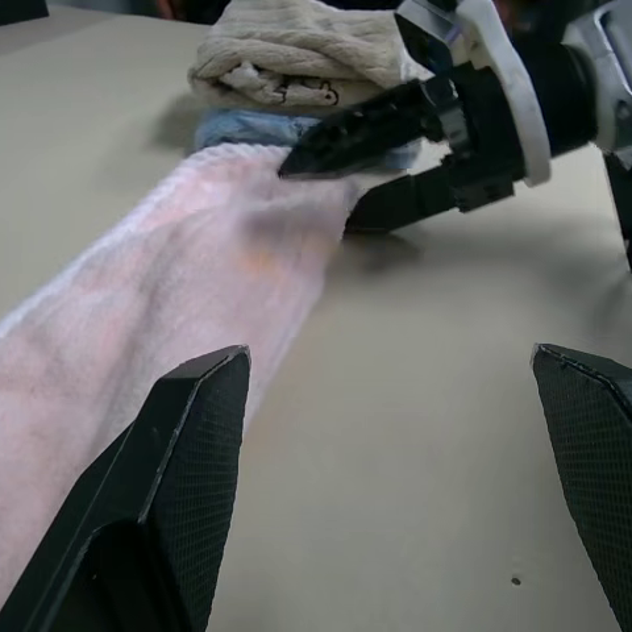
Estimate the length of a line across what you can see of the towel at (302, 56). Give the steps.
Real size ≈ 14.1 cm
Opposite edges: (199, 49), (408, 64)
Apparent size = √((408 - 199)² + (64 - 49)²) = 210 px
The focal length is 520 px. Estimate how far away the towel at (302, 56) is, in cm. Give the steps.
Depth = focal length · real size / apparent size = 520 · 14.1 / 210 = 34.9 cm
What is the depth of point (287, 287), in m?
0.24
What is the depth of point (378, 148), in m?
0.24
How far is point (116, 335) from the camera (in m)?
0.20
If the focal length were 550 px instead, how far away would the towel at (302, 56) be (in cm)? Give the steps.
Depth = focal length · real size / apparent size = 550 · 14.1 / 210 = 36.9 cm
